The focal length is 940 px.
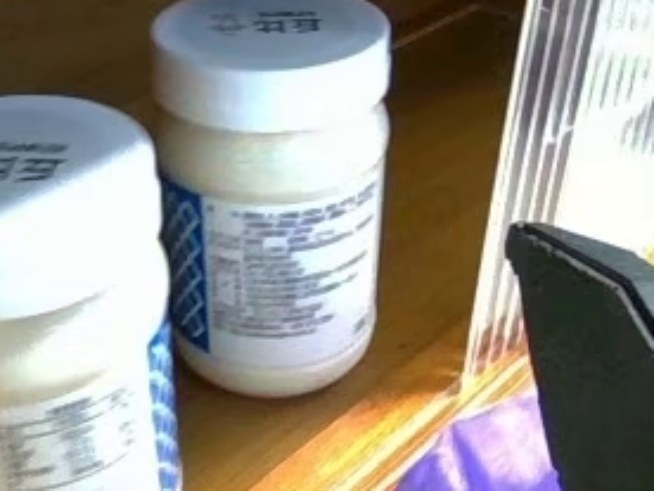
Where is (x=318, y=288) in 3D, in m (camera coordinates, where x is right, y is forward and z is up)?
(-0.003, 0.257, -0.011)

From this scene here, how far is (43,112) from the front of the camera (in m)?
0.201

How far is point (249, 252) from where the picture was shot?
0.245 meters

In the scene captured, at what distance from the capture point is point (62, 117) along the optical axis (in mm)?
198

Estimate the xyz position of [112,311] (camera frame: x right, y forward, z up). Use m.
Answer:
(-0.042, 0.180, -0.013)

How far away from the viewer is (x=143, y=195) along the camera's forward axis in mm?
182

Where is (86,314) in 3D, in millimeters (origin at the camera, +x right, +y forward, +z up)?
(-46, 175, -13)

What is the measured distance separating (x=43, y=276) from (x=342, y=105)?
0.089 metres

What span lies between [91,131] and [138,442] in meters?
0.067

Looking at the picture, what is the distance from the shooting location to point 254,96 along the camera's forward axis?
0.216 meters

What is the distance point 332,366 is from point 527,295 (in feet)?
0.534

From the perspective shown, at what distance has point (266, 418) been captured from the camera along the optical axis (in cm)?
26.8

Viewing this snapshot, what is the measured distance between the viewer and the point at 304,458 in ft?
0.838

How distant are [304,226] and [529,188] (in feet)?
0.182

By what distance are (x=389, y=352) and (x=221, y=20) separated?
0.370ft

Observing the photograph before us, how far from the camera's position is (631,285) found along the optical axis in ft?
0.315

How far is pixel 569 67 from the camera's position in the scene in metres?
0.225
